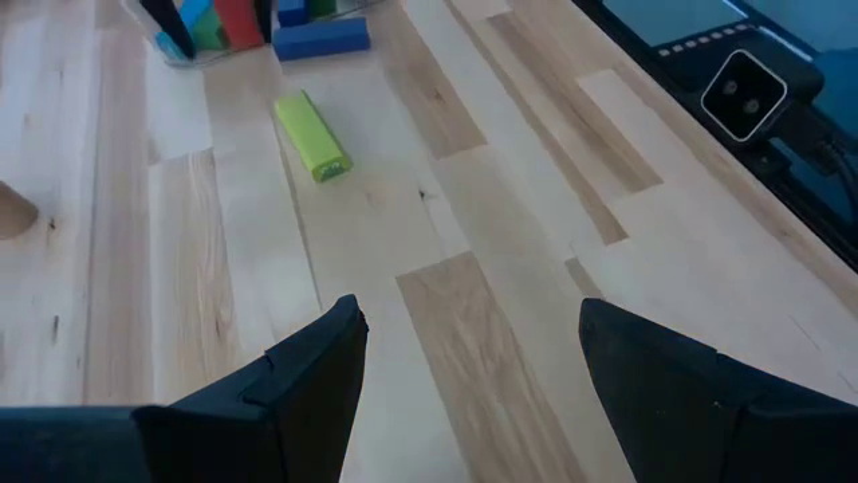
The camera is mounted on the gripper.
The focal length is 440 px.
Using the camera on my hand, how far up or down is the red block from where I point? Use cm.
It's 10.8 cm up.
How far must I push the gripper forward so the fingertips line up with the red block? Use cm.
That'd be 28.7 cm.
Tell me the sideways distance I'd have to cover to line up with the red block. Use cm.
For the red block: 16.8 cm left.
